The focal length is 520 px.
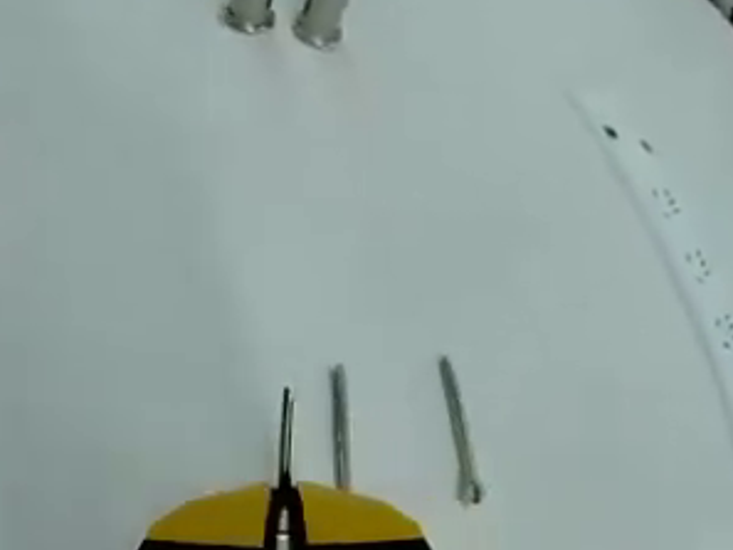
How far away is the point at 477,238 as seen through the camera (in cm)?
21.5

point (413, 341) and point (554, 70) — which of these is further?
point (554, 70)

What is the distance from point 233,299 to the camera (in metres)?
0.168

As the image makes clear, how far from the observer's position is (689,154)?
0.327 meters

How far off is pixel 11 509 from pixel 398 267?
156 millimetres

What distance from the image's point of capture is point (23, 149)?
162mm

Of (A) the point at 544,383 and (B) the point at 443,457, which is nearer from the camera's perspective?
(B) the point at 443,457

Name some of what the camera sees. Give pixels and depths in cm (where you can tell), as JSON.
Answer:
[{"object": "thin cotter pin", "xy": [287, 435]}, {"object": "white power strip", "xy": [694, 294], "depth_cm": 25.8}]

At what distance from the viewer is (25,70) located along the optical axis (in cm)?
17.6

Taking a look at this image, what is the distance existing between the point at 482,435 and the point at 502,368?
0.027m

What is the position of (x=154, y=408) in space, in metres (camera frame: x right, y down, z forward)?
(-0.062, 0.041, 0.144)

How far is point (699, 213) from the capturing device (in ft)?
0.975

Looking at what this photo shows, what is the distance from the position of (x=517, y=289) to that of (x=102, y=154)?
0.172 meters

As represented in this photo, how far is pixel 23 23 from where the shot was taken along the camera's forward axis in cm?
18.6

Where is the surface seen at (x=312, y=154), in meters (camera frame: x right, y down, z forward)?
(-0.021, -0.048, 0.205)

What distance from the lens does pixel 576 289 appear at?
22.3 centimetres

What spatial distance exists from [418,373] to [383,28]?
0.602 ft
